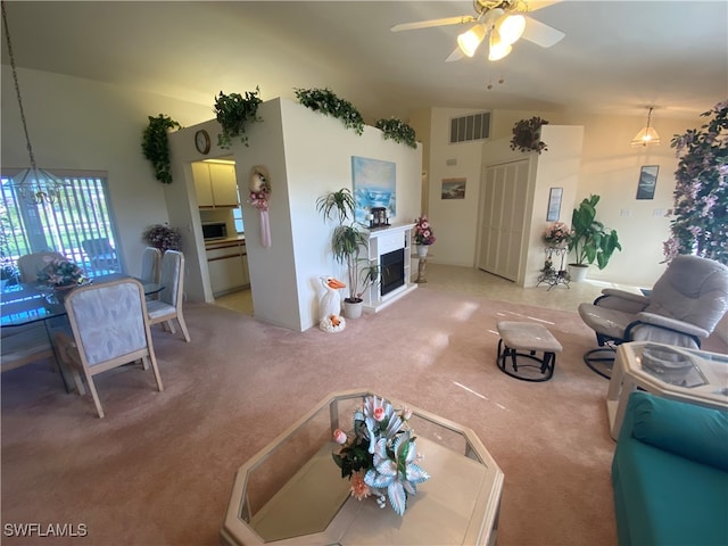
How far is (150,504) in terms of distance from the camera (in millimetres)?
1536

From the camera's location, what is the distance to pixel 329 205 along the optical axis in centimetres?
360

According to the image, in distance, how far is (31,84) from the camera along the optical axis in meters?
3.37

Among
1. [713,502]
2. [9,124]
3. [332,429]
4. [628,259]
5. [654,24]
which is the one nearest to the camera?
[713,502]

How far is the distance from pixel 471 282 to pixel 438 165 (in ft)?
9.06

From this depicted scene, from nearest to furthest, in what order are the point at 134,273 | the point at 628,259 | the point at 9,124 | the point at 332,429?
the point at 332,429
the point at 9,124
the point at 134,273
the point at 628,259

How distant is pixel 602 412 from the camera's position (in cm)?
210

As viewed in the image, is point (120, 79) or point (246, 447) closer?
point (246, 447)

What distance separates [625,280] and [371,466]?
6.43m

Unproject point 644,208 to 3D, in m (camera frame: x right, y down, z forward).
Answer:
(4.78, -1.10, 5.04)

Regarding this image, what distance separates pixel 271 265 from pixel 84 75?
10.9 feet

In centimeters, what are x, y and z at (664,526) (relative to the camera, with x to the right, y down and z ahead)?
(99, 83, 97)

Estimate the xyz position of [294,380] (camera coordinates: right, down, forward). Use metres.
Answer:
(-0.60, 0.92, 2.54)

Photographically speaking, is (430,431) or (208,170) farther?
(208,170)

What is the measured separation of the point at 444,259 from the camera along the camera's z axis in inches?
271

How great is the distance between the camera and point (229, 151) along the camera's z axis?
3527 mm

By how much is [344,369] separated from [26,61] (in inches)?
189

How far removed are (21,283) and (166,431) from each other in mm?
2770

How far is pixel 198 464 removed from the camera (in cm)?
176

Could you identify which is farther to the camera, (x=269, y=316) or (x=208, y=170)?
(x=208, y=170)

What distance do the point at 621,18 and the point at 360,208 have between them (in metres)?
2.92

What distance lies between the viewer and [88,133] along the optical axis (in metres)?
3.81

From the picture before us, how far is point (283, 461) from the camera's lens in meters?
1.78
